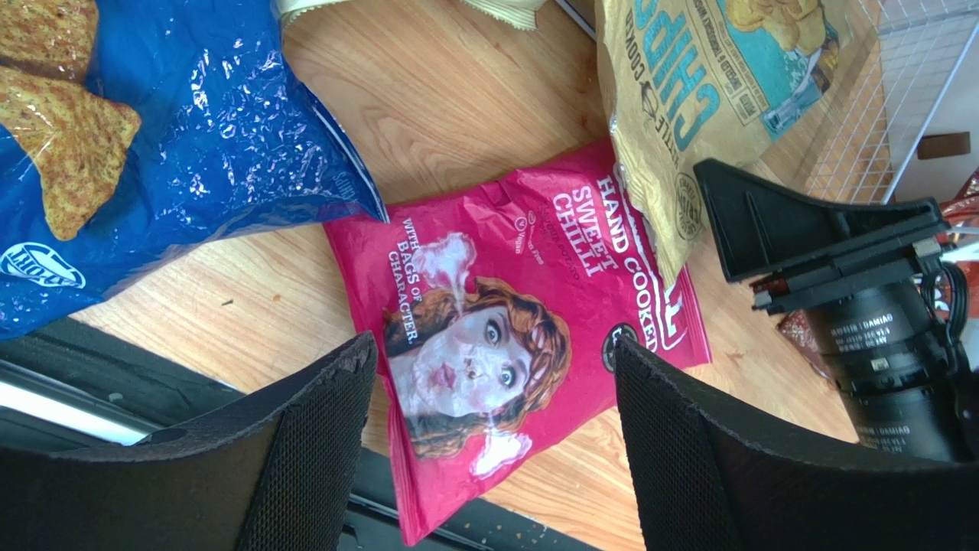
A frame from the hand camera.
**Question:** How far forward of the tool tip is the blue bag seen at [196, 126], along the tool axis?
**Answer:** 80 millimeters.

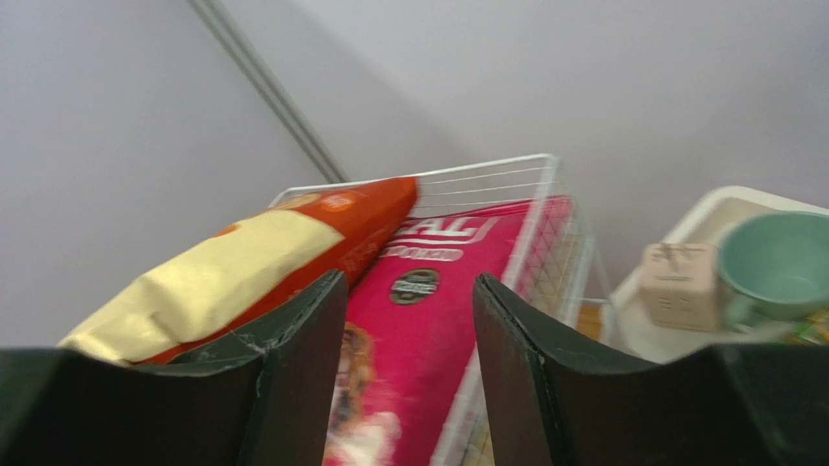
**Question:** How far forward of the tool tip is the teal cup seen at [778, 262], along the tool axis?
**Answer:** 119 millimeters.

